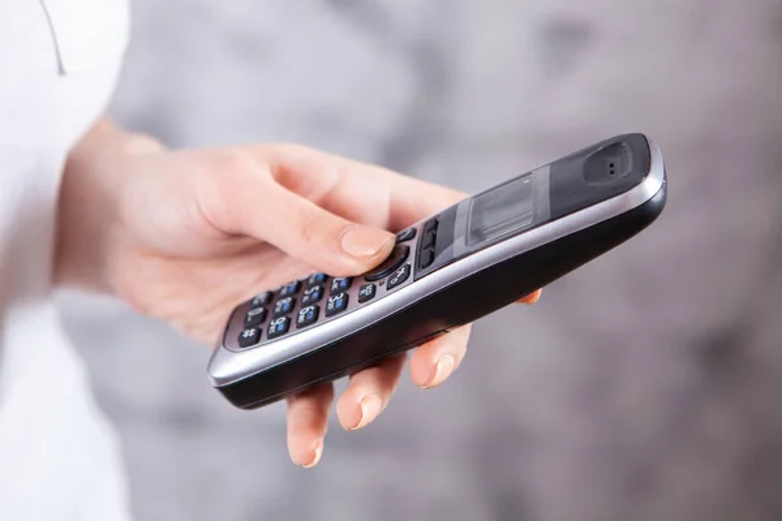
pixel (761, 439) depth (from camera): 21.4 inches
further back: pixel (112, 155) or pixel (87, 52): pixel (112, 155)
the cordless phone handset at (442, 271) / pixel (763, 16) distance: 7.9 inches
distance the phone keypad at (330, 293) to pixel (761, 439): 9.7 inches
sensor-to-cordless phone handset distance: 14.0 inches
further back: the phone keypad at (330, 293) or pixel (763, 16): pixel (763, 16)
